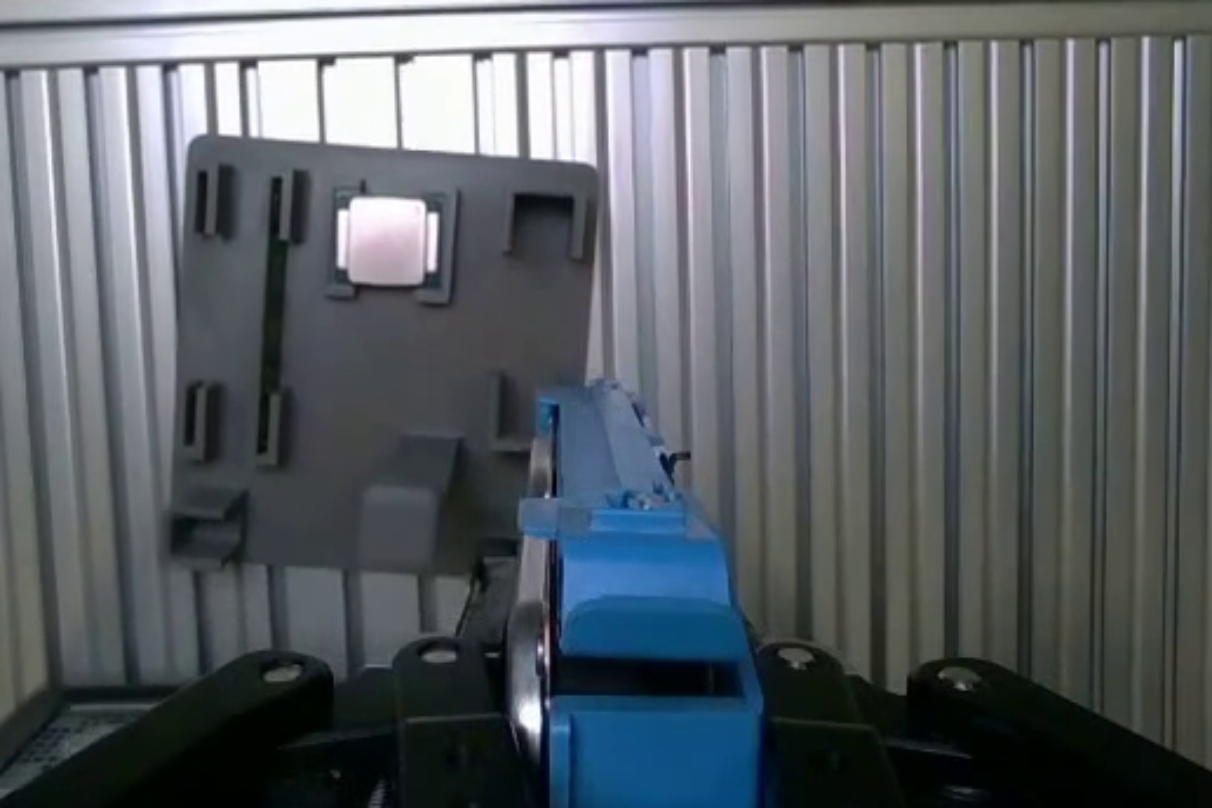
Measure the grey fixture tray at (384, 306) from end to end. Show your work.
Actual size ~ 20.5 cm
Edge pixels: (179, 350), (582, 376)
Size in pixels = sqrt((582 - 179)**2 + (376 - 350)**2) = 404 px
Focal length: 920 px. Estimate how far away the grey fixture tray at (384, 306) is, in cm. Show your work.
Depth = focal length * actual size / size in pixels = 920 * 20.5 / 404 = 46.7 cm
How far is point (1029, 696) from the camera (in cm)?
9.7
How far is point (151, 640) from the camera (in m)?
0.479
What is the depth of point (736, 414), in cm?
47.7
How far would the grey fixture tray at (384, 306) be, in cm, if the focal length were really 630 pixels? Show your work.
Depth = focal length * actual size / size in pixels = 630 * 20.5 / 404 = 32.0 cm
